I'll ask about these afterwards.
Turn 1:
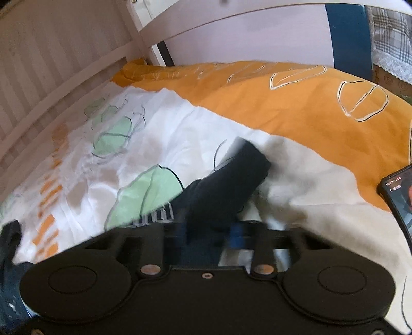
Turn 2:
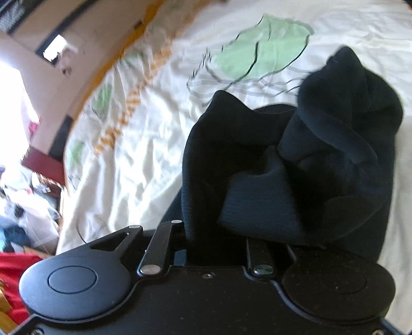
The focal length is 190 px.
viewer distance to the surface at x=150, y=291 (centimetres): 4.7
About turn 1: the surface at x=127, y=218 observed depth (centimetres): 19.8
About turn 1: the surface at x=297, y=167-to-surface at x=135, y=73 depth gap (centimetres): 60.2
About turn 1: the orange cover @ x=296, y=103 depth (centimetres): 20.0
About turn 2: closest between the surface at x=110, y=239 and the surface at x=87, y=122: surface at x=110, y=239
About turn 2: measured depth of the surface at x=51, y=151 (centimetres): 70.8
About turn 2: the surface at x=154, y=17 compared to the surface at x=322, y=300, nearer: surface at x=322, y=300
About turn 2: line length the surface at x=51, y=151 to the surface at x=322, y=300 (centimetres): 105.8
